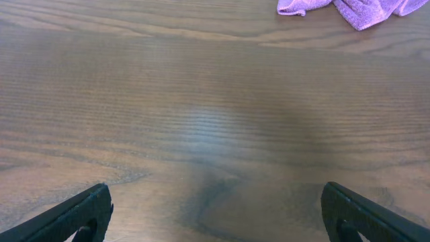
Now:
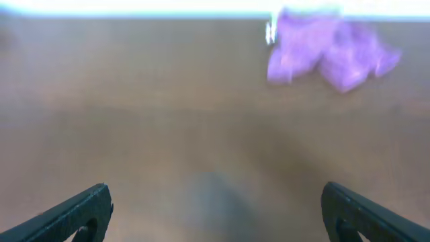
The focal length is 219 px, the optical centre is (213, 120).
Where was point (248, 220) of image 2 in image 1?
[245, 155]
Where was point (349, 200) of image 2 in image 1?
on the gripper
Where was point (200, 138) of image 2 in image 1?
[196, 70]
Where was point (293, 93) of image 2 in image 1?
[303, 28]
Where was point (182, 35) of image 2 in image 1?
out of view
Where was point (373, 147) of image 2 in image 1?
[386, 89]
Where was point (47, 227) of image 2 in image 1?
on the gripper
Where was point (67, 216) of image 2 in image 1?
on the gripper
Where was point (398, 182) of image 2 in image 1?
[407, 125]
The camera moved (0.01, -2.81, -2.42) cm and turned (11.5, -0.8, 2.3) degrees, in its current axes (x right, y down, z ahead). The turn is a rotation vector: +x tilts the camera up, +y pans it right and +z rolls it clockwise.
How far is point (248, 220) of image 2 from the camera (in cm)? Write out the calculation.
Same point in image 1: (245, 155)
Lens distortion: small
With the camera's turn undone = (245, 155) rotated by (-11.5, 0.8, -2.3) degrees = (252, 201)
Disparity in y = 201 − 220 = -19 px
Pixels from centre = 201 − 120 = 81 px
Depth = (focal length × move down − pixels from centre × move ahead) ÷ disparity = (219 × (-2.81) − 81 × (-2.42)) ÷ (-19) = (-615.39 − (-196.02)) ÷ (-19) = -419.37 ÷ (-19) = 22.1 cm
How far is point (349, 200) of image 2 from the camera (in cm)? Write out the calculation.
Same point in image 1: it moves with the camera, so can't triangulate
Depth ≈ 7.7 cm
